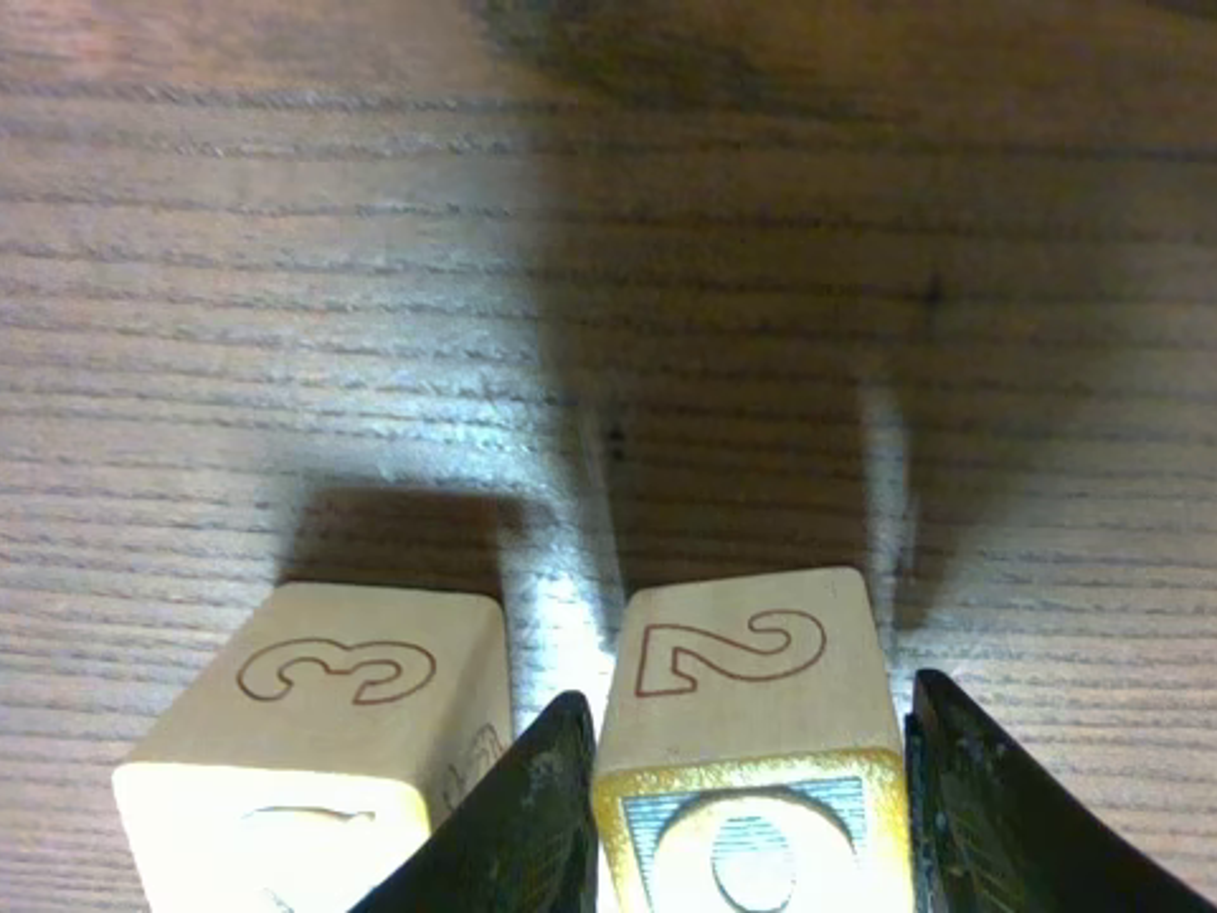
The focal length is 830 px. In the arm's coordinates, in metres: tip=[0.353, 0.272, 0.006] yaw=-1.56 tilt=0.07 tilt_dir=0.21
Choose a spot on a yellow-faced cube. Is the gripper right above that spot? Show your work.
Yellow-faced cube: at (749, 764)
Spot straight below the gripper: (730, 754)
Gap right in the image ≈ 0.002 m
Gap up in the image ≈ 0.012 m
Image right, in the arm's axes = (cos(yaw), sin(yaw)) = (cos(-1.56), sin(-1.56)) = (0.011, -1.000)
Image up, in the arm's axes = (-sin(yaw), cos(yaw)) = (1.000, 0.011)
Move = gap right × image right + gap up × image up = 0.002 × (0.011, -1.000) + 0.012 × (1.000, 0.011) = (0.012, -0.002) m
Target = tip + move = (0.353, 0.272) + (0.012, -0.002) = (0.365, 0.270) m
Distance to move = √(0.012² + (-0.002)²) = 0.012 m
Lined up (within 0.02 m)? 0.012 < 0.02, so yes
